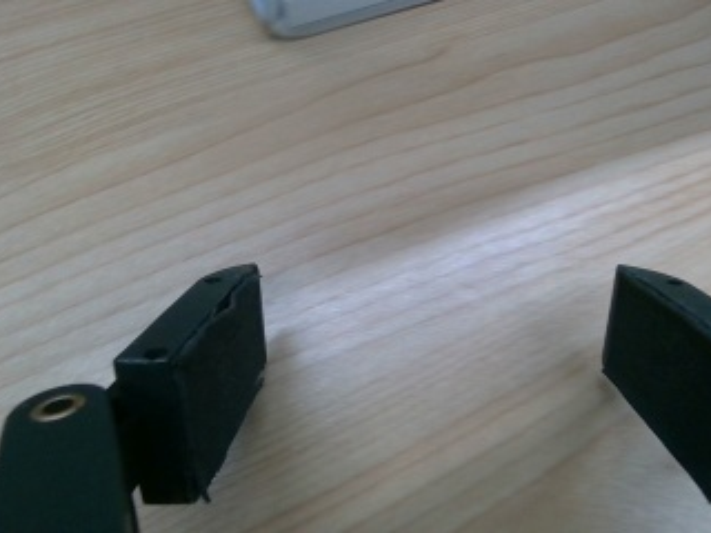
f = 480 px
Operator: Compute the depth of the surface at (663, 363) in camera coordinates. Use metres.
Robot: roughly 0.072 m
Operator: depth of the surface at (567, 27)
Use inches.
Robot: roughly 6.2 in
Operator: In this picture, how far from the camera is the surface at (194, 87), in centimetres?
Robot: roughly 14.9 cm
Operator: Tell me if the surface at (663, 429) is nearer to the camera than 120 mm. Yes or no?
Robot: yes
